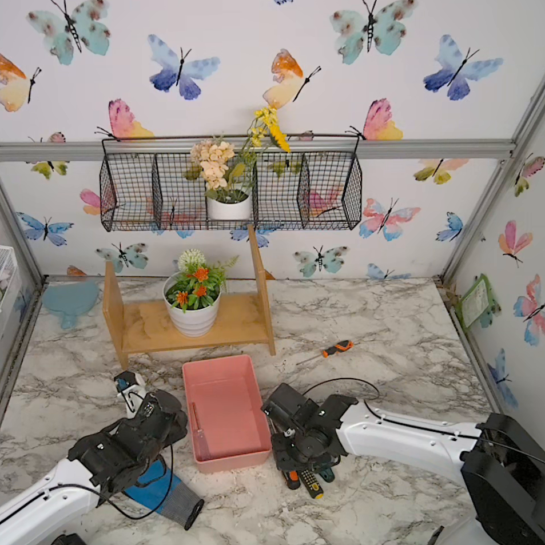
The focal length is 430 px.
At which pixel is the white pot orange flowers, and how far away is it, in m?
(193, 293), 0.900 m
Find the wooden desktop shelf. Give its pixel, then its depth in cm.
(139, 325), 103.5 cm
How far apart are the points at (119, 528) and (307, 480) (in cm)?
37.5
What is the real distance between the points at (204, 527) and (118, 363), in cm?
41.7
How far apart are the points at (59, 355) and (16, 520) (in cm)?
63.5
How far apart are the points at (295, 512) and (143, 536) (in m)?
0.295
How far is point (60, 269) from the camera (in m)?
1.247
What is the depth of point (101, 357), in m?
1.066
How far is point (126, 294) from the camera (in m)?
1.203
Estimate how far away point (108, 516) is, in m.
0.831
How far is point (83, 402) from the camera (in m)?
0.986
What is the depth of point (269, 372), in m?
1.047
